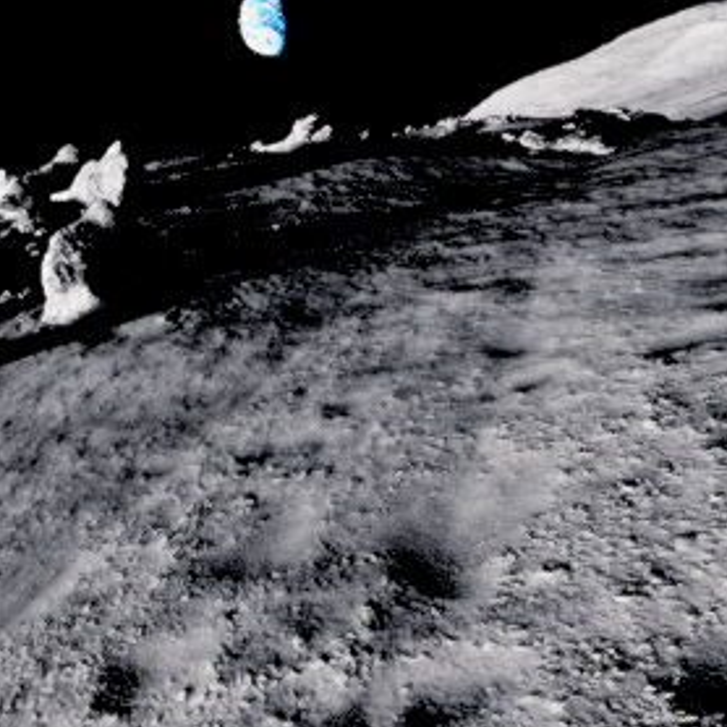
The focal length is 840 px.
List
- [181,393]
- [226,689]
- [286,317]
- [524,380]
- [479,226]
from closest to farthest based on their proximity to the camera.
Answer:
[226,689] → [524,380] → [181,393] → [286,317] → [479,226]

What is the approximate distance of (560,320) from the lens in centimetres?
953

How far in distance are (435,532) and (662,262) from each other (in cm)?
614

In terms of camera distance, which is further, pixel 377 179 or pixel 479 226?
pixel 377 179

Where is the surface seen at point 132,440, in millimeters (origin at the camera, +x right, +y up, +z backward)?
(-2747, -819, -10592)

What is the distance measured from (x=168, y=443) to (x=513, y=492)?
5.37 m

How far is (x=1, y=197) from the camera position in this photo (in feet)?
111

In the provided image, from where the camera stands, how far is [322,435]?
8616 mm

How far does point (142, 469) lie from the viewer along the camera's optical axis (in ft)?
31.5

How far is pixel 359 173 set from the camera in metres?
31.5

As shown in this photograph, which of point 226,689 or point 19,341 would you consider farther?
point 19,341

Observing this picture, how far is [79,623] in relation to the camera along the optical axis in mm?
6646

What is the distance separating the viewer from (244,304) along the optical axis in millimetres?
16165

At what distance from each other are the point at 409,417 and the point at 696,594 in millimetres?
4367

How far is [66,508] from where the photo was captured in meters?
9.08

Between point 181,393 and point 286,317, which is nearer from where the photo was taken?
point 181,393

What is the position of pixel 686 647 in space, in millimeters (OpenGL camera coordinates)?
(1396, -1174, -3801)

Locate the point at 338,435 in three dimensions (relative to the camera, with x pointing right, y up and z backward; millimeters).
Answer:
(-219, -625, -8453)

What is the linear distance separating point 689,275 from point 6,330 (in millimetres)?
14094

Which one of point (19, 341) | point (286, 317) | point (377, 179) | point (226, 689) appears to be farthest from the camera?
point (377, 179)

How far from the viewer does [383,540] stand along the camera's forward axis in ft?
19.9

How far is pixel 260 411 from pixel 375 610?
17.1 feet

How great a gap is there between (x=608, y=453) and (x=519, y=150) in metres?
30.0
